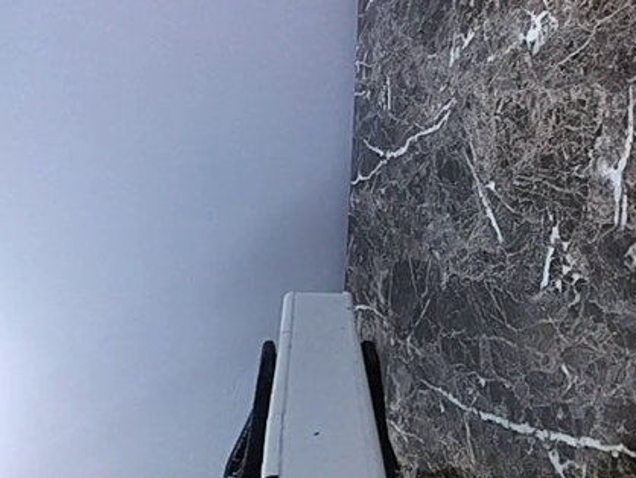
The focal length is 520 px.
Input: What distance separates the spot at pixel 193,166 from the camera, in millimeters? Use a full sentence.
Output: Seen from the camera, the spot at pixel 193,166 lies at a depth of 690mm.
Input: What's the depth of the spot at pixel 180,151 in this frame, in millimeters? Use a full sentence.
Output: The camera sees the spot at pixel 180,151 at a depth of 685mm.
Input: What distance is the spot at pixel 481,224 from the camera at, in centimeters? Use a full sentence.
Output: In camera coordinates, the spot at pixel 481,224 has a depth of 37cm.
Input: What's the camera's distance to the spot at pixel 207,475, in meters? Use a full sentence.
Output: The spot at pixel 207,475 sits 0.74m from the camera.
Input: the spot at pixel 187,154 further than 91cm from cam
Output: no
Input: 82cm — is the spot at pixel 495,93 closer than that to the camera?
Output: yes
